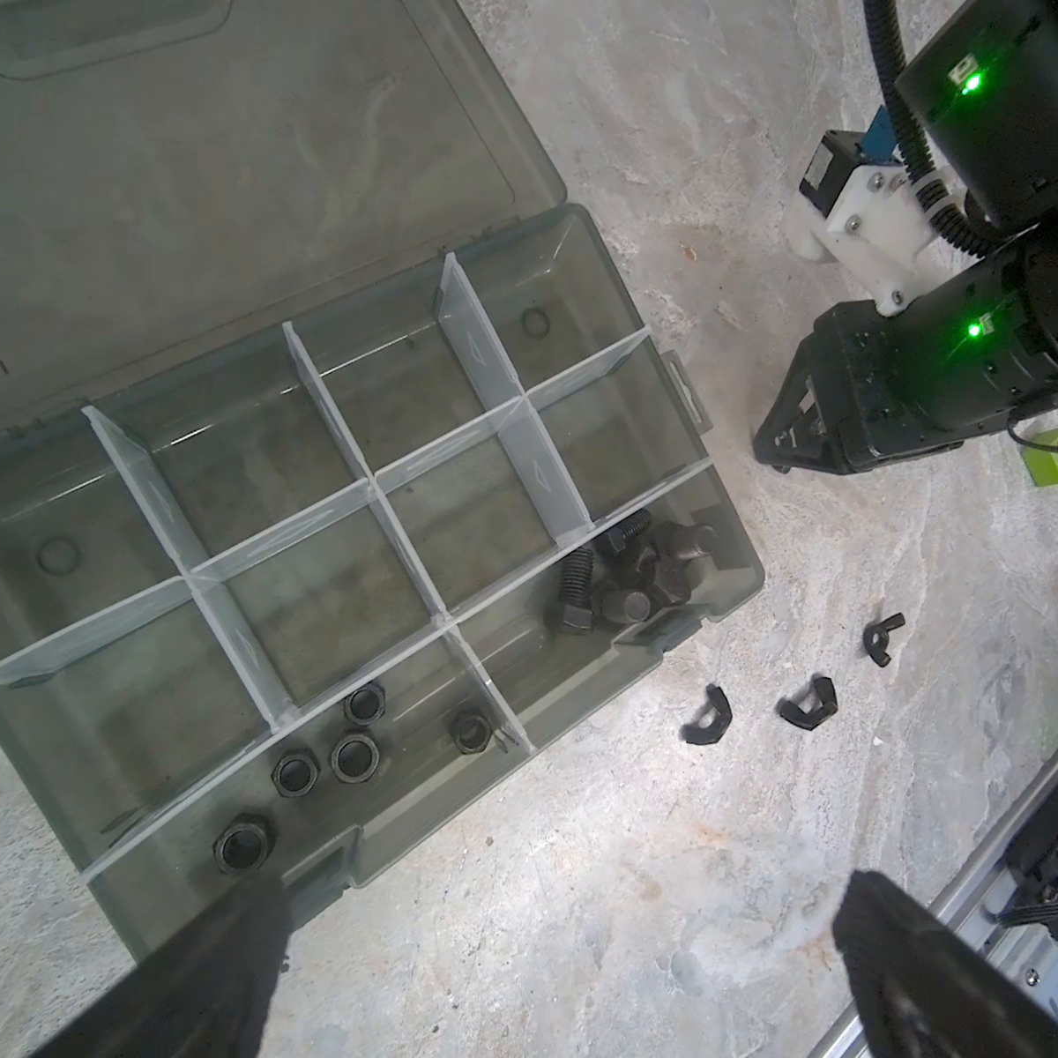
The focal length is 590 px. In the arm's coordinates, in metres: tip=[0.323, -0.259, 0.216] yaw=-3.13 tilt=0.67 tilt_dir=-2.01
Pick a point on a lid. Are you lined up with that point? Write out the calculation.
Lid: at (60, 189)
Where the gripper would land if lowered vertically: (434, 720)
Error right in the picture ≈ -0.163 m
Error up in the picture ≈ 0.218 m
Picture right, in the arm's axes = (cos(yaw), sin(yaw)) = (cos(-3.13), sin(-3.13)) = (-1.000, -0.012)
Picture up, in the arm's axes = (-sin(yaw), cos(yaw)) = (0.012, -1.000)
Move = error right × picture right + error up × picture up = -0.163 × (-1.000, -0.012) + 0.218 × (0.012, -1.000) = (0.166, -0.216) m
New position = tip + move = (0.323, -0.259) + (0.166, -0.216) = (0.489, -0.475) m
Length of the move = √(0.166² + (-0.216)²) = 0.272 m
Lined up (within 0.02 m)? 0.272 ≥ 0.02, so no
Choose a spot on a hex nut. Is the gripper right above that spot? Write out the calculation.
Hex nut: at (242, 846)
Where the gripper would land if lowered vertically: (434, 720)
Error right in the picture ≈ -0.080 m
Error up in the picture ≈ -0.046 m
Picture right, in the arm's axes = (cos(yaw), sin(yaw)) = (cos(-3.13), sin(-3.13)) = (-1.000, -0.012)
Picture up, in the arm's axes = (-sin(yaw), cos(yaw)) = (0.012, -1.000)
Move = error right × picture right + error up × picture up = -0.080 × (-1.000, -0.012) + (-0.046) × (0.012, -1.000) = (0.079, 0.047) m
New position = tip + move = (0.323, -0.259) + (0.079, 0.047) = (0.402, -0.212) m
Length of the move = √(0.079² + 0.047²) = 0.092 m
Lined up (within 0.02 m)? 0.092 ≥ 0.02, so no
